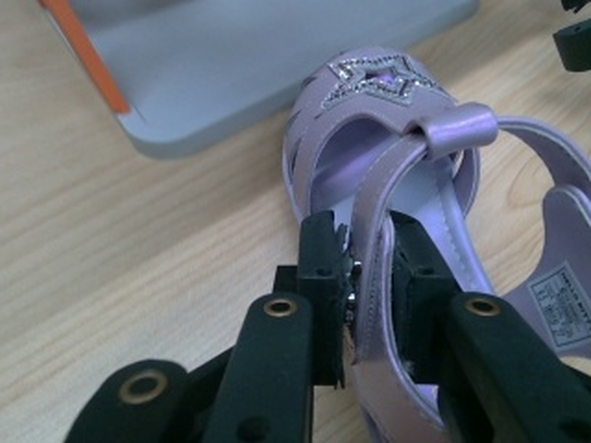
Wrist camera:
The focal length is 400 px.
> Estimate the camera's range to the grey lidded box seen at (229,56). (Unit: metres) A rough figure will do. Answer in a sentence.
From the viewpoint of this photo, the grey lidded box seen at (229,56) is 0.22 metres away.
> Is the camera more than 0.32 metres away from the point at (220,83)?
Nope.
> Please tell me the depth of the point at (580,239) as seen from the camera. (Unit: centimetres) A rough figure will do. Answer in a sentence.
Relative to the camera, the point at (580,239) sits at a depth of 9 centimetres.
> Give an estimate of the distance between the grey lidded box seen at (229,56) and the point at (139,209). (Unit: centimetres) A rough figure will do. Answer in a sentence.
The distance of the grey lidded box seen at (229,56) from the point at (139,209) is about 10 centimetres.
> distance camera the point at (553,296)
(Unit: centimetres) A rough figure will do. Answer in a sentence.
Measured from the camera, the point at (553,296) is 10 centimetres away.
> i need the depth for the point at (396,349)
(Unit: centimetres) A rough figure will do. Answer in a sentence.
From the lens, the point at (396,349) is about 8 centimetres away.
